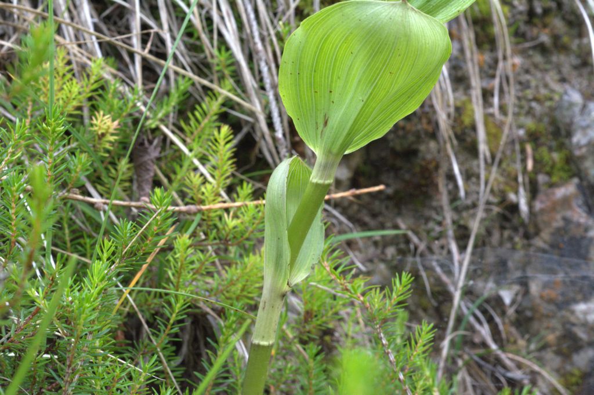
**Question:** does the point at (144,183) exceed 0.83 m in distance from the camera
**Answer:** No.

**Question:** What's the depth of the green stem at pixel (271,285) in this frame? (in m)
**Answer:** The green stem at pixel (271,285) is at a depth of 0.294 m.

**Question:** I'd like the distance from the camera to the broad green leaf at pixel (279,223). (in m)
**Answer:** The photo places the broad green leaf at pixel (279,223) at a depth of 0.289 m.

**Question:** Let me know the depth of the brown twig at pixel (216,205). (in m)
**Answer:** The z-distance from the camera to the brown twig at pixel (216,205) is 0.381 m.

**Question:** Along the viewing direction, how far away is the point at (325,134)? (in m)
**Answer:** The point at (325,134) lies at roughly 0.291 m from the camera.

